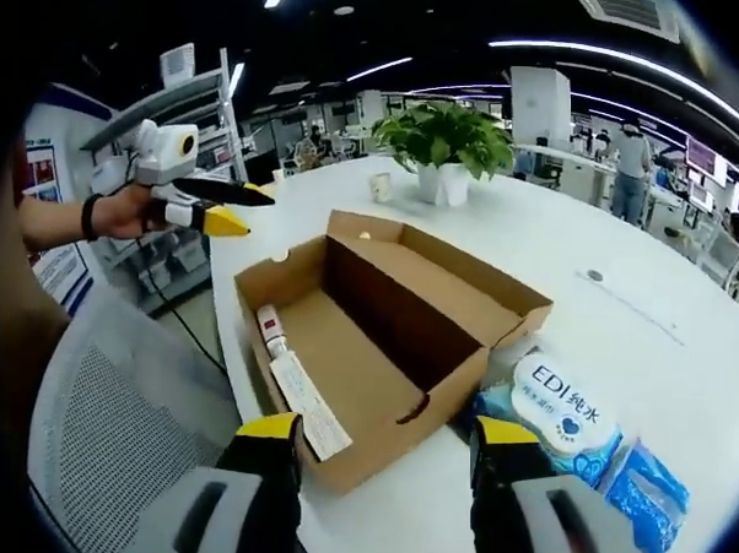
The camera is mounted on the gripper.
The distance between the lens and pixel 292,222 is 28.7 inches.
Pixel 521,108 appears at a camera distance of 145.4 inches.
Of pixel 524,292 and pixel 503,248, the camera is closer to pixel 524,292.
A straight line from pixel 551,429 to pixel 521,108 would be 226.3 inches long.
